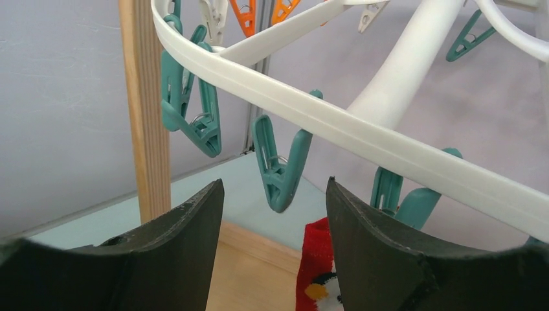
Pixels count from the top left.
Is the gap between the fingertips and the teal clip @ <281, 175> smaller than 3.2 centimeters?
Yep.
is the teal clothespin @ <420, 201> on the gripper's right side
Yep.
